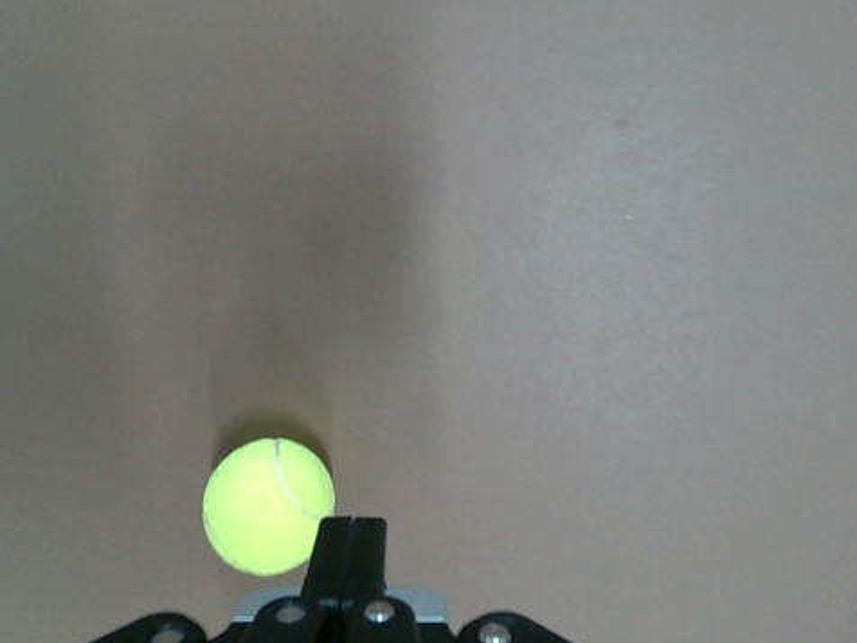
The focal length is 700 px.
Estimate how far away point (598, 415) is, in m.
0.347
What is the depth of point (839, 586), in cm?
34.9
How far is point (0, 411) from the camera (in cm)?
38.4
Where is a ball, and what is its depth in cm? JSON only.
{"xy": [267, 503], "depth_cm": 32.6}
